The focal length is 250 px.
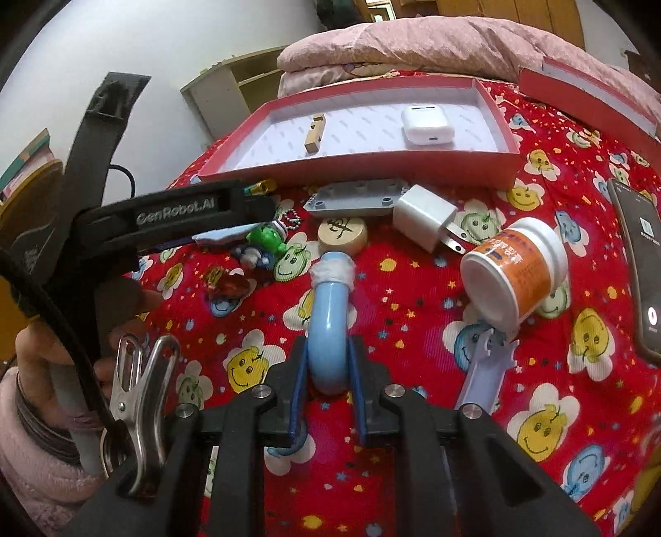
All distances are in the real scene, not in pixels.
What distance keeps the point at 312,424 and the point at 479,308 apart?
0.099 metres

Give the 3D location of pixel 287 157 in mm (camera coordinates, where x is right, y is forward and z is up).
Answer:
(-44, 237, 122)

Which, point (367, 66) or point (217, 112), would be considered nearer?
point (367, 66)

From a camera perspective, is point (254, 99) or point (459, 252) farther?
point (254, 99)

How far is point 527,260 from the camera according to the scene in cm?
8.0

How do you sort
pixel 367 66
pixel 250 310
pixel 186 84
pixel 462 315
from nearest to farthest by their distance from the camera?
pixel 462 315 → pixel 250 310 → pixel 367 66 → pixel 186 84

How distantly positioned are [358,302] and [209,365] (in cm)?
10.2

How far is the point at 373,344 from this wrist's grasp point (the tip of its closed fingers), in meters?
0.021

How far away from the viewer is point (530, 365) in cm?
8.9

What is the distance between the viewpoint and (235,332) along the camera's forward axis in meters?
0.151

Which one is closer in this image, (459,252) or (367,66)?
(459,252)

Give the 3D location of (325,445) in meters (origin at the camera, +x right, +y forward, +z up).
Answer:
(-0.003, 0.102, -0.080)

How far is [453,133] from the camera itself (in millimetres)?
167

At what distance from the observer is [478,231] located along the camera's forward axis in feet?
0.442

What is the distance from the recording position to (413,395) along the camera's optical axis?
0.243 ft

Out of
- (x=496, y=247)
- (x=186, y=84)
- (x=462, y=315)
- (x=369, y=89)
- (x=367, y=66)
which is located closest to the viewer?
(x=496, y=247)

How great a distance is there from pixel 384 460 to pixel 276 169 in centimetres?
20.2

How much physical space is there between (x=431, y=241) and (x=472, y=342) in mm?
57

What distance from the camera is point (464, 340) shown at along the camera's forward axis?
10.9cm

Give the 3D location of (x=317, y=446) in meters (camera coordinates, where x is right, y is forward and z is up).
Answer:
(-0.006, 0.103, -0.081)

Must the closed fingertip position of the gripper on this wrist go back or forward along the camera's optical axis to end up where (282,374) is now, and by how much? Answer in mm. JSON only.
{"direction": "back", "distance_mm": 39}

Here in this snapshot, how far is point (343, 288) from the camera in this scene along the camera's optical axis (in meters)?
0.127

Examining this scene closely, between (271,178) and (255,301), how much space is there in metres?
0.104

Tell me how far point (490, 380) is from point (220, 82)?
156.2cm

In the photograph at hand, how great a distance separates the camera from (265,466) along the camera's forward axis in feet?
0.336

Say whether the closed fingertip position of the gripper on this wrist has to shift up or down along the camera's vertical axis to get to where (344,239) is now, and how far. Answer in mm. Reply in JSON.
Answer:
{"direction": "up", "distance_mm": 59}

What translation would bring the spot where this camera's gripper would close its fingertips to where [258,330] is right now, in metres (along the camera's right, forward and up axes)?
(-0.044, 0.016, 0.005)
